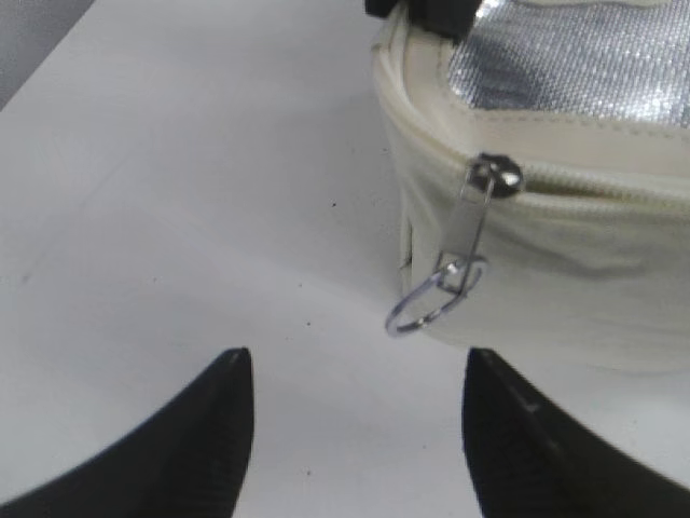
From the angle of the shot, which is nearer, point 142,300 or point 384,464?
point 384,464

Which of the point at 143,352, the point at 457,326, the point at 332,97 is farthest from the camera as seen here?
the point at 332,97

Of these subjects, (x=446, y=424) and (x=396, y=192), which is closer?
(x=446, y=424)

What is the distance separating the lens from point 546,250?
0.136 m

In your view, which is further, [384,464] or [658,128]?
[384,464]

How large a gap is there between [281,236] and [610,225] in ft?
0.587

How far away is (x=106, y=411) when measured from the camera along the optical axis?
0.240m

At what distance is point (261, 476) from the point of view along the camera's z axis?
0.223 meters

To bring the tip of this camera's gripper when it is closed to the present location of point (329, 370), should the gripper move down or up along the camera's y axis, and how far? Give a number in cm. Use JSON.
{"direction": "down", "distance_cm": 2.7}

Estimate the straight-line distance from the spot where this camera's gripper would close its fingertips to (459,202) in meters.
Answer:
0.049

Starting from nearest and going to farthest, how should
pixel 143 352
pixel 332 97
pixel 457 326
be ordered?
pixel 457 326
pixel 143 352
pixel 332 97

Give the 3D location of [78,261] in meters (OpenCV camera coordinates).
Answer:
(-0.138, 0.011, 0.276)

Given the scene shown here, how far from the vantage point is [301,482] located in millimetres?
221

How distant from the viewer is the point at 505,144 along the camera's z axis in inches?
4.79

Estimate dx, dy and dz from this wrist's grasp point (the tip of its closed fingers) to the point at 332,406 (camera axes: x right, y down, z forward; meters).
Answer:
(-0.008, 0.041, 0.113)

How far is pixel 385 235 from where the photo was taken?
0.268 metres

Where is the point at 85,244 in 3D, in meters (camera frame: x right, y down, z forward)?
(-0.136, 0.002, 0.280)

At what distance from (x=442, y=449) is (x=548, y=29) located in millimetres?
165

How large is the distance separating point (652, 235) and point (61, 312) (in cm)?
25.6

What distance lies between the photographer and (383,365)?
0.239 m

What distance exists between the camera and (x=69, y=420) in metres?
0.240

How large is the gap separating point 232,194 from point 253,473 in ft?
0.456

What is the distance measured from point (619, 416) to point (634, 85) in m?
0.152

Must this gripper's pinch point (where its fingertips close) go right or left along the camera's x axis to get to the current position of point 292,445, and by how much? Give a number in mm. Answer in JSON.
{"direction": "left", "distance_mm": 25}

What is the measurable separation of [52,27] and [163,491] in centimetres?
39.8

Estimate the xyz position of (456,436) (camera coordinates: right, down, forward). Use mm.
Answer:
(47, 82, 224)

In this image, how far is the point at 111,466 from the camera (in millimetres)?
73
